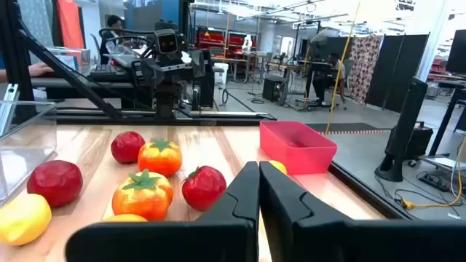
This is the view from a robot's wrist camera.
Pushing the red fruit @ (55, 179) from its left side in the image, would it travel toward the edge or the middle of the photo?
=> the middle
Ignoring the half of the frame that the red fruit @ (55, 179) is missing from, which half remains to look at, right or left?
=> left
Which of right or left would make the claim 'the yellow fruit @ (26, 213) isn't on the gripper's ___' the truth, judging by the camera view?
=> right
